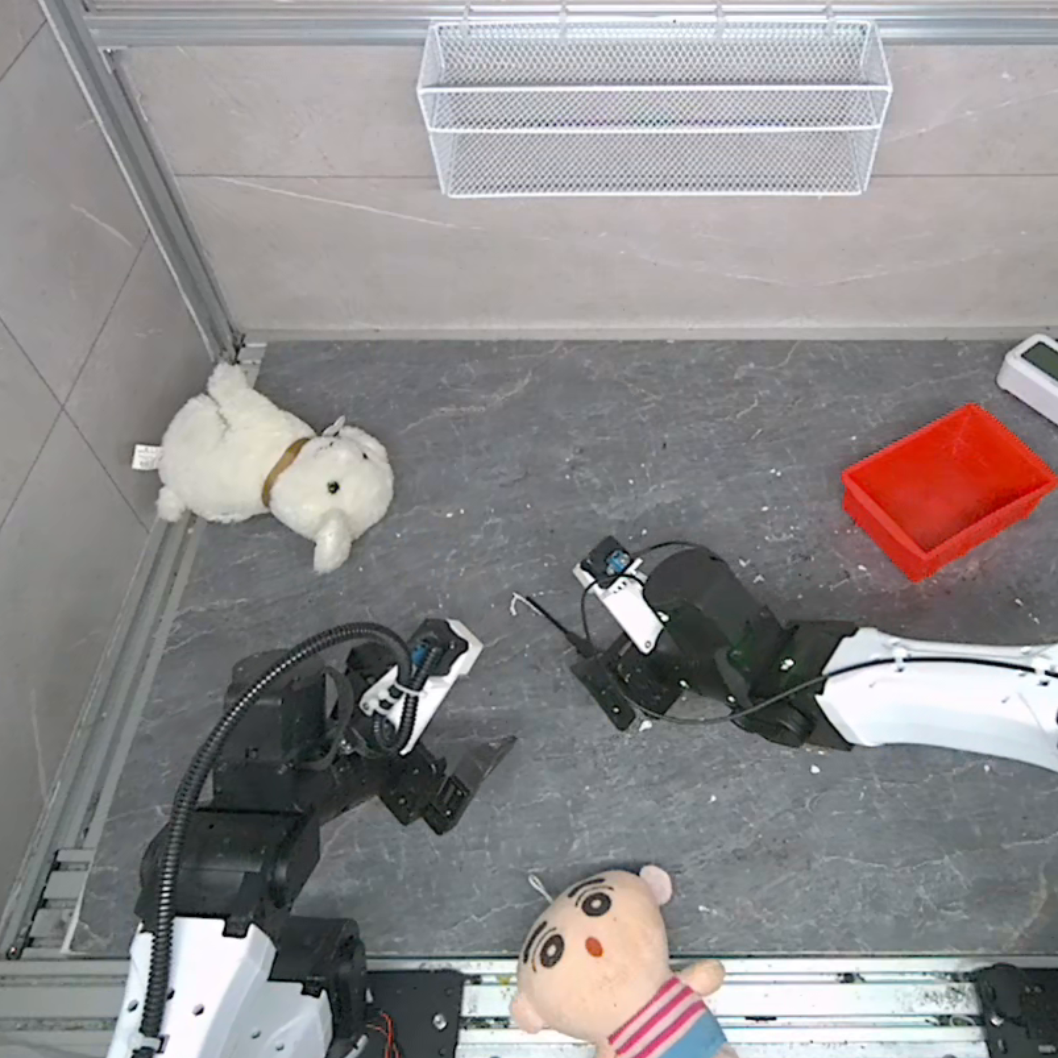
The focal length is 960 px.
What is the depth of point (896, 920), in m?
0.805
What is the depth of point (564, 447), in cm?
112.3
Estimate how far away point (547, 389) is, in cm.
118.5
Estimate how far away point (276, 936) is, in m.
0.548
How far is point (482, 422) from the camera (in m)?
1.149
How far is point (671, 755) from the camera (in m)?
0.890
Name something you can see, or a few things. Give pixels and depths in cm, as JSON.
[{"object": "cartoon boy plush doll", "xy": [596, 963], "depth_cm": 69.6}]
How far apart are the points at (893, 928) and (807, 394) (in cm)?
59.1
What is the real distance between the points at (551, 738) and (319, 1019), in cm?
31.4
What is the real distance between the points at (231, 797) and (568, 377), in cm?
69.3
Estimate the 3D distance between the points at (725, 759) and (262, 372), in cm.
74.2
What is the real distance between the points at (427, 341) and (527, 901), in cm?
68.8
